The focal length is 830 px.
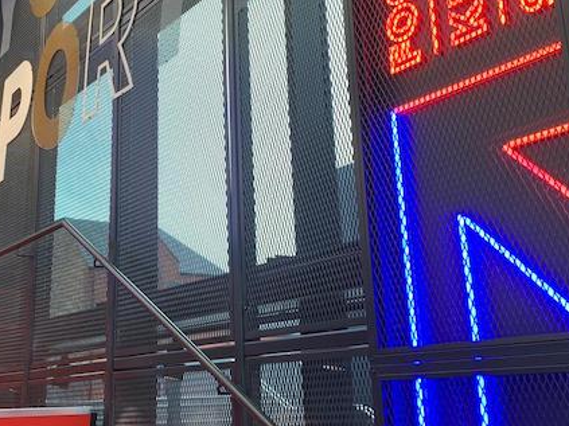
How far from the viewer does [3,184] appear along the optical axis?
6.91 metres

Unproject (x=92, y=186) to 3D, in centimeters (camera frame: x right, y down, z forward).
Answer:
(-127, -18, 544)

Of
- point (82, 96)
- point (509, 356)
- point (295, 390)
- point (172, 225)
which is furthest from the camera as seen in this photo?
point (82, 96)

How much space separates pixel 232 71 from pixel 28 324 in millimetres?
2682

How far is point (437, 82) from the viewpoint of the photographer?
2.99 m

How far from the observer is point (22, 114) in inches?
264

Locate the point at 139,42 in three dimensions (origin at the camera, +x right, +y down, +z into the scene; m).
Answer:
(-0.90, -1.06, 5.07)

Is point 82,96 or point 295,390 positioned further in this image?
point 82,96

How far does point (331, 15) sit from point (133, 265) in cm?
203

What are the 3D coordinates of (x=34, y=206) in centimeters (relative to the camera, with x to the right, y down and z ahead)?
(-191, -5, 629)

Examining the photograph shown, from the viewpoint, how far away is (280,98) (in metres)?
3.79

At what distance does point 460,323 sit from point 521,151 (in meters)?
0.60

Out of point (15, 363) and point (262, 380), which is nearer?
point (262, 380)

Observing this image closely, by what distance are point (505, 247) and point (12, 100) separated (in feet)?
17.4

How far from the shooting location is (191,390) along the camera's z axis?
412cm

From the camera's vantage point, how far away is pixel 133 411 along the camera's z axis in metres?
4.55

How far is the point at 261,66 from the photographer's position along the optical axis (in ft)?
12.9

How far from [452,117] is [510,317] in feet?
2.36

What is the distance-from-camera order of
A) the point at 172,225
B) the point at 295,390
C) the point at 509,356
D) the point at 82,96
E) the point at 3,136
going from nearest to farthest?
1. the point at 509,356
2. the point at 295,390
3. the point at 172,225
4. the point at 82,96
5. the point at 3,136

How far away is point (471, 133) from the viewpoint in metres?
2.87

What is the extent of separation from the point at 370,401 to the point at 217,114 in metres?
1.72

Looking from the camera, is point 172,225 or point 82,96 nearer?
point 172,225

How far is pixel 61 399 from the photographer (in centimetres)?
531
